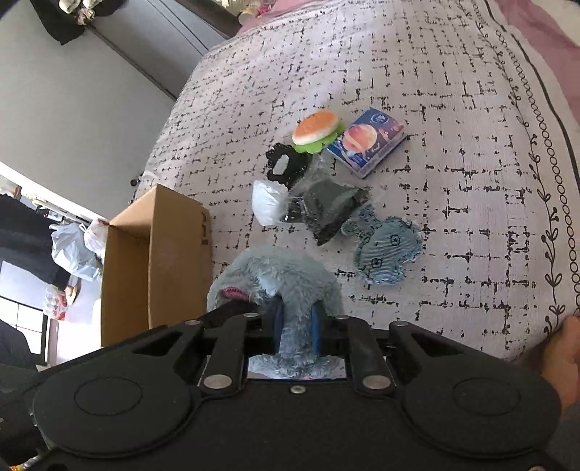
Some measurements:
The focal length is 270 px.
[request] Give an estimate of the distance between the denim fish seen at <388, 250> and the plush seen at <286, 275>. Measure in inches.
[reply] 4.0in or so.
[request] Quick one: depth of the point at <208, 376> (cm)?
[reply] Its depth is about 5.7cm.
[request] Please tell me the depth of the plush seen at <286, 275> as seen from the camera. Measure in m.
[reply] Around 0.137m.
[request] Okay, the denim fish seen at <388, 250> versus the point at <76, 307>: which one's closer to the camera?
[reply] I'd say the denim fish seen at <388, 250>.
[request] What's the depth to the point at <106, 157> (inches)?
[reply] Roughly 44.4in from the viewpoint.
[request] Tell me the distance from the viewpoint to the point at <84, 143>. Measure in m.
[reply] Close to 0.995m.
